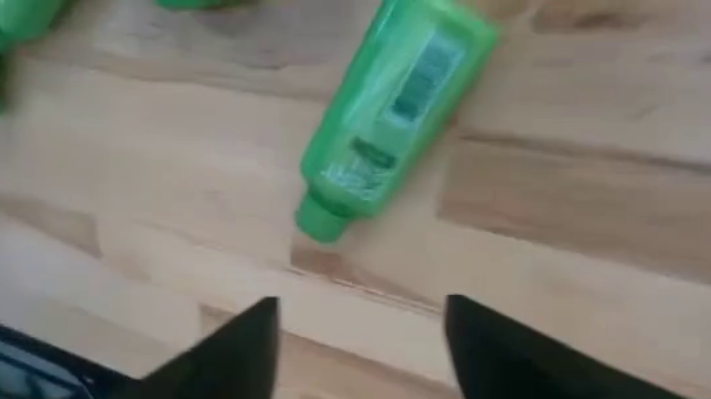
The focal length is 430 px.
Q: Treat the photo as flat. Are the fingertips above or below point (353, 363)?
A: above
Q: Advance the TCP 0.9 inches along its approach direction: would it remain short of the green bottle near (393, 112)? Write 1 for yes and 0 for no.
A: 1
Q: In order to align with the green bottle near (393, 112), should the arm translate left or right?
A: right
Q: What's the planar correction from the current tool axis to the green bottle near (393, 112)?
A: right: 0.4 inches, then up: 1.8 inches
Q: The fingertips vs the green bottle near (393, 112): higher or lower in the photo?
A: lower
